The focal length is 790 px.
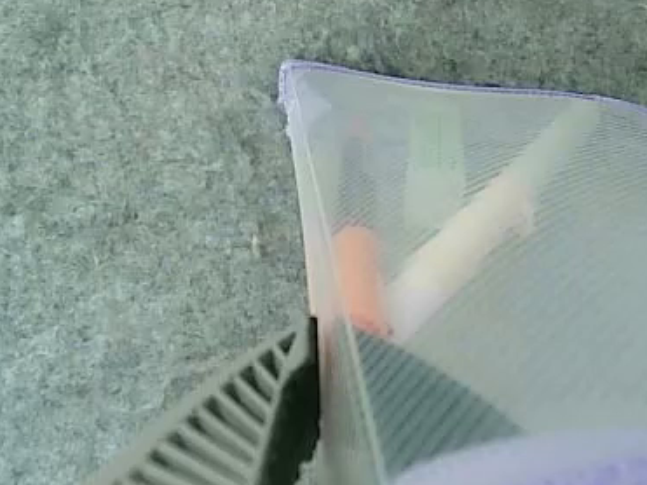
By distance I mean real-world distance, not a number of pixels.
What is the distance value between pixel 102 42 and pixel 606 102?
0.563 ft

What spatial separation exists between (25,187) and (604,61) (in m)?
0.200

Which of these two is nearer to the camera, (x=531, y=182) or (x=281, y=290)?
(x=531, y=182)

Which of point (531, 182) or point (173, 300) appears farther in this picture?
point (173, 300)

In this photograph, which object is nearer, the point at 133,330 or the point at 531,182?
the point at 531,182

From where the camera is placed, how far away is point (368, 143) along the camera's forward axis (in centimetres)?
24.1

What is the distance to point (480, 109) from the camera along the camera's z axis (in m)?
0.259

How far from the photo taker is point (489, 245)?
219 millimetres

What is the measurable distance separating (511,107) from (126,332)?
0.150 metres

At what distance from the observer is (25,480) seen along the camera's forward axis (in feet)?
0.903

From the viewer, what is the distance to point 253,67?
264mm

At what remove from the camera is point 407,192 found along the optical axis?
0.750ft

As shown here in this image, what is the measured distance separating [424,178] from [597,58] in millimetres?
87

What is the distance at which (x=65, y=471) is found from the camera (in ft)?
0.903

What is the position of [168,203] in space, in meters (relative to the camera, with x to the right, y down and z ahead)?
(-0.052, -0.013, 0.267)

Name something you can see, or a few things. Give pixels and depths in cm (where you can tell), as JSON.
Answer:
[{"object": "clear pouch", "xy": [614, 318]}, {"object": "pale stick", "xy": [466, 245], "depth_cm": 21.7}]

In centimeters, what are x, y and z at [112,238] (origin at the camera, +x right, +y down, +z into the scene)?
(-7.0, -0.2, 26.8)

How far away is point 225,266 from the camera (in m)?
0.270
